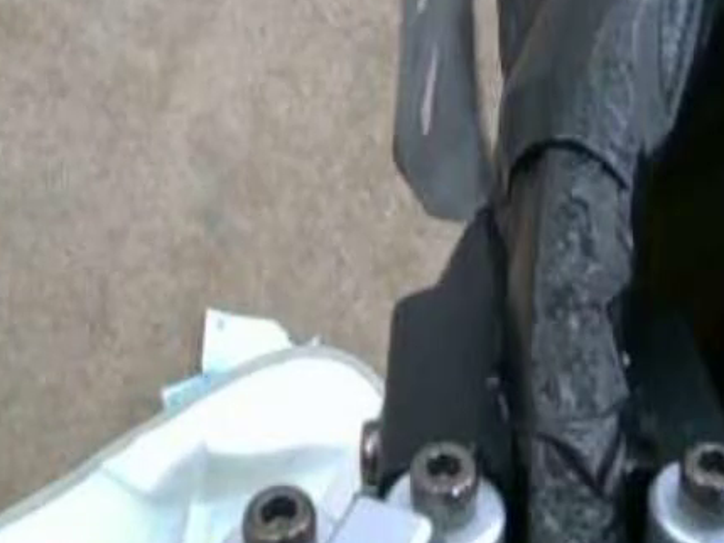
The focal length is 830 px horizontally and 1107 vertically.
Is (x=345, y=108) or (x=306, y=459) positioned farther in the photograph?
(x=345, y=108)

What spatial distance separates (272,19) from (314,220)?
158mm

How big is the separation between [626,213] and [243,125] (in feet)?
1.87

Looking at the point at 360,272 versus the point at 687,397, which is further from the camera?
the point at 360,272

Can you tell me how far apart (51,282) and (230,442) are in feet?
0.49

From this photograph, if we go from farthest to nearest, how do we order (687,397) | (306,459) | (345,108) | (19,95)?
(345,108)
(19,95)
(306,459)
(687,397)

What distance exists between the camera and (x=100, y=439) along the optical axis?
512 mm

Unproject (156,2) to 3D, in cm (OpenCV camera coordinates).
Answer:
(-16.2, -16.2, 68.0)

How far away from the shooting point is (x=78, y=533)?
0.47m

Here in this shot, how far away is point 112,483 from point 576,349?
1.402 ft

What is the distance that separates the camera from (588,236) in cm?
10.0

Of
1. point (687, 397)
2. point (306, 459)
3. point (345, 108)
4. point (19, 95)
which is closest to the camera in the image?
point (687, 397)

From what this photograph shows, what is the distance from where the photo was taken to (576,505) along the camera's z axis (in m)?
0.09

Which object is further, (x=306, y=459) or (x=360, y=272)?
(x=360, y=272)

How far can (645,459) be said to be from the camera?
3.68 inches

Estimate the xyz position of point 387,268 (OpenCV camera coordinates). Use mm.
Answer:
(22, -1, 638)

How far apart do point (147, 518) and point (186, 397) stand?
0.07 m

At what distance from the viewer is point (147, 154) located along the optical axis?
0.61 metres

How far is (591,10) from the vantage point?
0.11 meters

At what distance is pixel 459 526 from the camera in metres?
0.09

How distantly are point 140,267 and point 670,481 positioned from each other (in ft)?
1.70

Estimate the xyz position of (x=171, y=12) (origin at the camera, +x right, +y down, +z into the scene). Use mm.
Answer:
(-150, -156, 680)

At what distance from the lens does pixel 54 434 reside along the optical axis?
1.658ft
